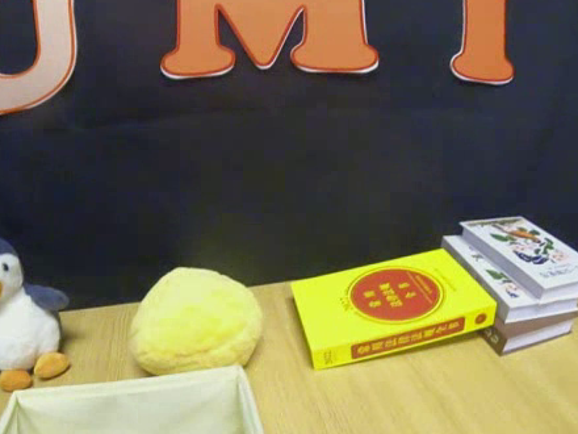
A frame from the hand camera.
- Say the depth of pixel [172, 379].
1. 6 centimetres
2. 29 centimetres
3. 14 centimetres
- 2
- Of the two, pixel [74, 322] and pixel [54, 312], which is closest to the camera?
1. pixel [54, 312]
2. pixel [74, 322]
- 1
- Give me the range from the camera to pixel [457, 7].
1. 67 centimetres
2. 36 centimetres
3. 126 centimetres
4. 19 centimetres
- 1
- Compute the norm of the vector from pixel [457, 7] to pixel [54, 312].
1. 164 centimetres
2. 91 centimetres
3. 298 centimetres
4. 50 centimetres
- 2
